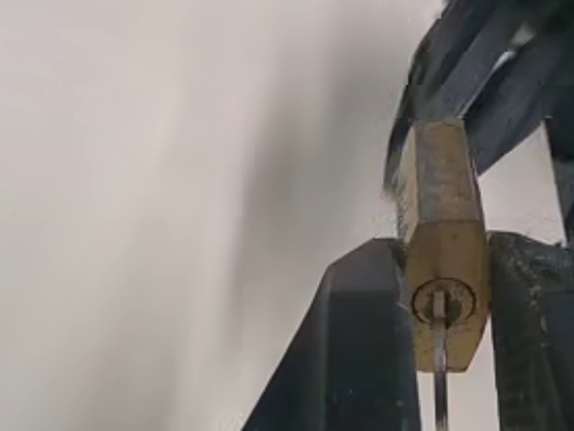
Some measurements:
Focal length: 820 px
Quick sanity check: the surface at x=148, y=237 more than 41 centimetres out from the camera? nope
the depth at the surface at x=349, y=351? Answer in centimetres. 7.3 centimetres
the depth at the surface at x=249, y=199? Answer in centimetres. 28.3 centimetres
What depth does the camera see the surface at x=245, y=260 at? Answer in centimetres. 26.2 centimetres
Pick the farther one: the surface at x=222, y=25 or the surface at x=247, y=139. the surface at x=222, y=25
